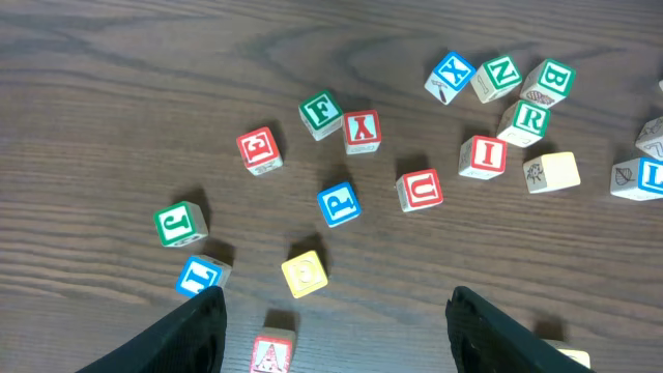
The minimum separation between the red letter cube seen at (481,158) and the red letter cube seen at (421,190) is 2.9 centimeters.
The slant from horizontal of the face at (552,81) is 1 degree.
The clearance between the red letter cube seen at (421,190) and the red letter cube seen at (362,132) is 3.4 centimeters.
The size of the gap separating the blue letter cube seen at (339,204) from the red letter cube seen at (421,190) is 3.9 centimeters.
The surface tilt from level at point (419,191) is 1 degree.
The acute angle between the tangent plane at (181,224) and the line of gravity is 89 degrees.
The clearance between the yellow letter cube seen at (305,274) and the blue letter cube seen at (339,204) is 2.5 centimeters.
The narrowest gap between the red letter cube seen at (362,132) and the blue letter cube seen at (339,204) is 3.3 centimeters.
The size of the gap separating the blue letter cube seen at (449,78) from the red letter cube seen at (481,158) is 4.3 centimeters.
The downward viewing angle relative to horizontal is 80 degrees.
